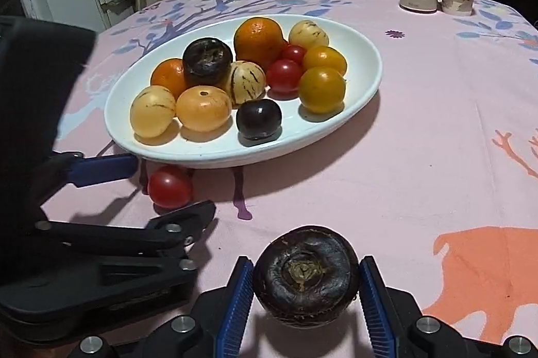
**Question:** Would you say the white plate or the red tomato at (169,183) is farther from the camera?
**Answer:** The white plate

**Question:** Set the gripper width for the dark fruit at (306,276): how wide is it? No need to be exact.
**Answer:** 4 centimetres

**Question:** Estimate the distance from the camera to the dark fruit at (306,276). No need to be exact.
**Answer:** 12 centimetres

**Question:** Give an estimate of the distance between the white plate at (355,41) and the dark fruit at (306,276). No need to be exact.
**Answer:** 26 centimetres

